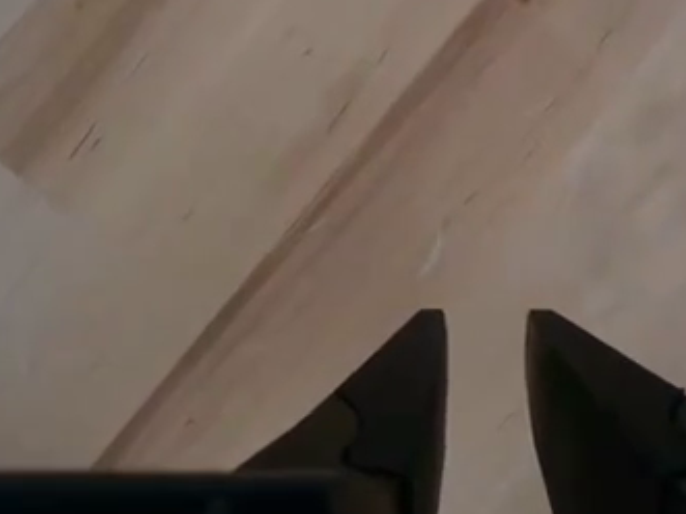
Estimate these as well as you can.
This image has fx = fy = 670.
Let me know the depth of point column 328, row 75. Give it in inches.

Estimated at 7.1 in.

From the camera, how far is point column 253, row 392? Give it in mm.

184 mm or so.

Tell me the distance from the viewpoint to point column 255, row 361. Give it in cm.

Roughly 18.4 cm from the viewpoint.

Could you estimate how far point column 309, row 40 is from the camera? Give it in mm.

Roughly 180 mm.

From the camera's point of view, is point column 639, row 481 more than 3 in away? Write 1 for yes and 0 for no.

0

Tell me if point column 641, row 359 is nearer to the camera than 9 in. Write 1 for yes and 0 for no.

1

